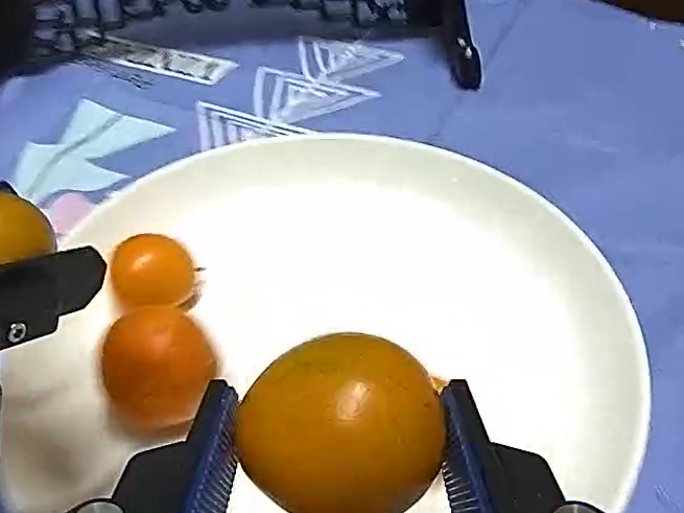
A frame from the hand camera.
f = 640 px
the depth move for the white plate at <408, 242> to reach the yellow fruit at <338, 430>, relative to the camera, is closer
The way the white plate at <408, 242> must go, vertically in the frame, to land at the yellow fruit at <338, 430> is down.
